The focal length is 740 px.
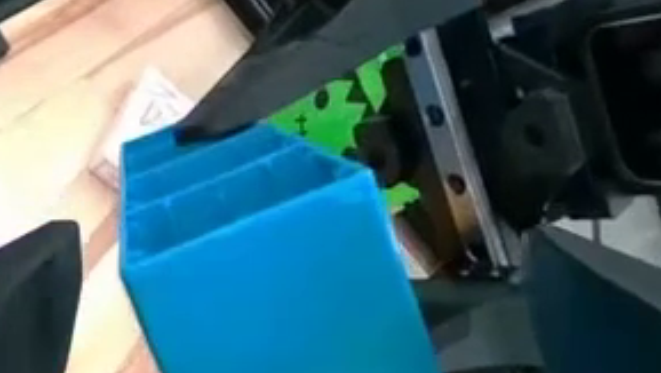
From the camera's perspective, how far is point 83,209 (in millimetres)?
413

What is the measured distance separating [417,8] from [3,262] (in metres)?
0.118

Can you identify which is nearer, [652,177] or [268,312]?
[268,312]

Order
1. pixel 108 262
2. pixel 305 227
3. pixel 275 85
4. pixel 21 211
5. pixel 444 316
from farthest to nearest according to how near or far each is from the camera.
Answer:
pixel 108 262, pixel 21 211, pixel 444 316, pixel 275 85, pixel 305 227

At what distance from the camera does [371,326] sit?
0.304ft

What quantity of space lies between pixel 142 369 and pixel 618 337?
346 millimetres

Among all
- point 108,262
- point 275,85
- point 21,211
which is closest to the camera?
point 275,85

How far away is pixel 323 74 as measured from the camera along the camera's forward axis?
0.164 meters

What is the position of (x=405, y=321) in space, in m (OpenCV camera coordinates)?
(0.009, 0.016, 0.094)

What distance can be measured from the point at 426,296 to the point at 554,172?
0.152ft

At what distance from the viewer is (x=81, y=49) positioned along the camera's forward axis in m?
0.472

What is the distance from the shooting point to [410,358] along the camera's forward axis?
0.094 m

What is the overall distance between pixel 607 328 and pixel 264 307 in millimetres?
40

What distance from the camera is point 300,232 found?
0.089 metres

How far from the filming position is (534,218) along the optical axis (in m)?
0.212

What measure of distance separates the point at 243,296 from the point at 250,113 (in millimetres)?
71

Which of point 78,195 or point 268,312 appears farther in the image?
point 78,195

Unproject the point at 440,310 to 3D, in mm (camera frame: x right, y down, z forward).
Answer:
(26, 30, 191)

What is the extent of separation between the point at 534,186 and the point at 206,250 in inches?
5.45

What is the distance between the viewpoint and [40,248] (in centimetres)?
9.1

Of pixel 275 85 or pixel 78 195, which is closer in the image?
pixel 275 85

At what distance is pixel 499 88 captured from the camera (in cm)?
20.3

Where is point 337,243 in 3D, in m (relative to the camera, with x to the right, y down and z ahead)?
(0.001, 0.007, 0.090)
